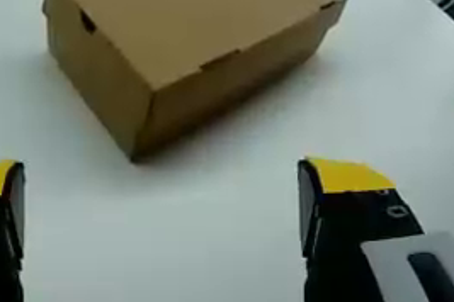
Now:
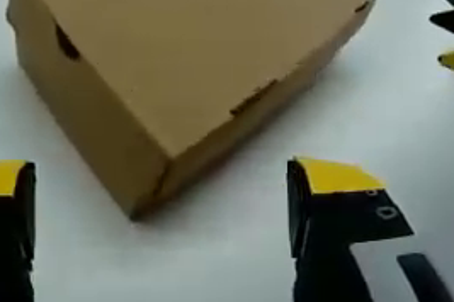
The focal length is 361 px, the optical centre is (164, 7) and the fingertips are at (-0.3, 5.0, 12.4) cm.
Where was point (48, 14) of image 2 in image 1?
[74, 3]
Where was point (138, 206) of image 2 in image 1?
[138, 146]
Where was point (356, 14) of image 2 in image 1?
[322, 10]
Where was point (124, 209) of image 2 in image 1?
[126, 152]
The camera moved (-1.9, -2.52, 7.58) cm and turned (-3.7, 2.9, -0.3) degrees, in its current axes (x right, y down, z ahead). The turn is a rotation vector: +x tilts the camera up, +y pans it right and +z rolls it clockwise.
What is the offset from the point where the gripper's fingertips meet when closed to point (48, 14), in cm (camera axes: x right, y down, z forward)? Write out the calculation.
Same point in image 1: (74, 3)
Lens distortion: small
Corrected for the turn = (74, 3) rotated by (3.7, -2.9, 0.3) degrees = (54, -21)
Disparity in y = -21 - 14 = -35 px
Pixels from centre = -21 - 7 = -28 px
Depth = (focal length * move down - pixels from centre * move ahead) / disparity = (361 * (-2.52) - (-28) * 7.58) / (-35) = (-909.72 - (-212.24)) / (-35) = -697.48 / (-35) = 19.9 cm
Right of the camera ~ -6.6 cm
Down from the camera ~ 0.4 cm
Offset = (right, down, depth) - fingertips = (-6.6, 0.4, 19.9) - (-0.3, 5.0, 12.4) = (-6.3, -4.6, 7.5) cm
Is that point where the fingertips would close? no
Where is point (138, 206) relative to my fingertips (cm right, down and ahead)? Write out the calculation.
Same point in image 1: (138, 146)
Lens distortion: too large to triangulate
Depth by eye ~ 17.3 cm
Right of the camera ~ -1.4 cm
Down from the camera ~ 10.7 cm
Offset = (right, down, depth) - fingertips = (-1.4, 10.7, 17.3) - (-0.3, 5.0, 12.4) = (-1.1, 5.7, 4.9) cm
Is that point where the fingertips would close? no
